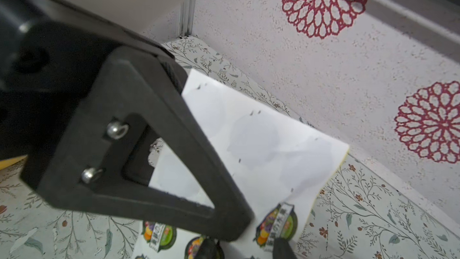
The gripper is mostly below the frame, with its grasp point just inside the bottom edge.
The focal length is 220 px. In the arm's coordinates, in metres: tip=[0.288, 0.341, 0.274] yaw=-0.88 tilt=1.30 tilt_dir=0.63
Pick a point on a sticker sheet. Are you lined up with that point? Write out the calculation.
Sticker sheet: at (280, 159)
Where the gripper would land, going straight down: (243, 256)
Error right in the image ≈ 0.007 m
Error up in the image ≈ 0.023 m
Image right, in the arm's axes = (cos(yaw), sin(yaw)) = (cos(-0.88), sin(-0.88)) = (0.637, -0.771)
Image up, in the arm's axes = (-sin(yaw), cos(yaw)) = (0.771, 0.637)
Move = error right × image right + error up × image up = 0.007 × (0.637, -0.771) + 0.023 × (0.771, 0.637) = (0.022, 0.009) m
Goal = tip + move = (0.288, 0.341) + (0.022, 0.009) = (0.310, 0.350) m
Distance to move = √(0.022² + 0.009²) = 0.024 m
Lined up (within 0.02 m)? 0.024 ≥ 0.02, so no
